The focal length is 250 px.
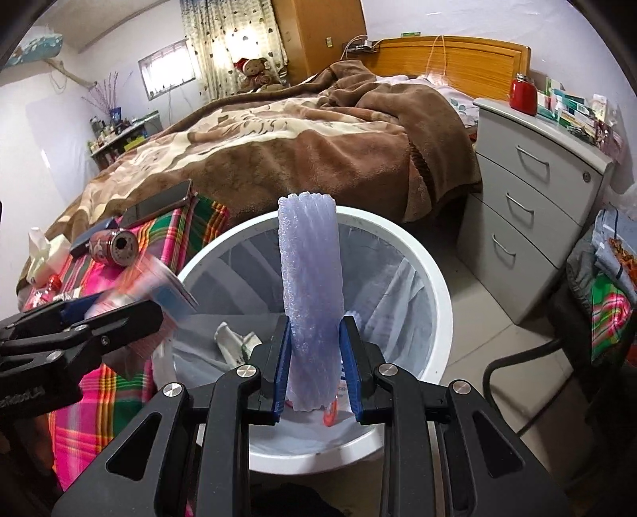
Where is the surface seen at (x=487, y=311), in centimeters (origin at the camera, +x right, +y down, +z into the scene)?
(56.2, 15.2, 63.0)

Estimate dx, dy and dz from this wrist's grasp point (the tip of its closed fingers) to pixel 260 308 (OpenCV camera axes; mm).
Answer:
(-68, 21, 181)

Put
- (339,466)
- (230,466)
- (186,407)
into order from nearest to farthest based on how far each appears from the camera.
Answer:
(230,466) < (186,407) < (339,466)

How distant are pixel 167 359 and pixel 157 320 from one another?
0.074m

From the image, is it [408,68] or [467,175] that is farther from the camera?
[408,68]

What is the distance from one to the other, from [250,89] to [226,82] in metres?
0.282

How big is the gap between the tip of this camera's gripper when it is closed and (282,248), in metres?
0.049

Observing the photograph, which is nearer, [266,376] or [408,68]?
[266,376]

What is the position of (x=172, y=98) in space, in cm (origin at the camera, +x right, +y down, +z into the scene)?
(-143.2, -170.4, 180.1)

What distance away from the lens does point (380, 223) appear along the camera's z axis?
21.8cm

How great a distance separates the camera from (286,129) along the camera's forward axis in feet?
1.988

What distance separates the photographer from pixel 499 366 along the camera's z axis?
0.406 metres

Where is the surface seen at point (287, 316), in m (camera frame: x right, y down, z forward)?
(-0.012, 0.025, 0.115)

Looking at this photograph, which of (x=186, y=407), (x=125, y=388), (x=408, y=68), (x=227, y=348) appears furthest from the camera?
(x=408, y=68)

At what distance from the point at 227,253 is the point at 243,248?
0.061ft

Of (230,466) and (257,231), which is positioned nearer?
(230,466)

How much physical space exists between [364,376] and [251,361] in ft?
0.136

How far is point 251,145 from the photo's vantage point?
55.6 centimetres

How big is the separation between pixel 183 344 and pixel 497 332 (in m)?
0.794

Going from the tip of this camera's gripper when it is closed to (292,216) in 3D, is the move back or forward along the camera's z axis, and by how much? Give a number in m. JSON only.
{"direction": "back", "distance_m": 0.022}

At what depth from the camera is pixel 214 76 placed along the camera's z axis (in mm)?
1746

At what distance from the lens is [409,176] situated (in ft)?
1.820

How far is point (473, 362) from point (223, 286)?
2.187ft

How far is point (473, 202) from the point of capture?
24.31 inches

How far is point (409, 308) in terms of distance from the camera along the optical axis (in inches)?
8.12

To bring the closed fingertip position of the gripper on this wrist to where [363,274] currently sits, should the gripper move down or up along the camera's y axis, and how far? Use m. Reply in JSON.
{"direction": "up", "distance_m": 0.025}

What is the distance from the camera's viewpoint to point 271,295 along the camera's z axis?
0.313 m
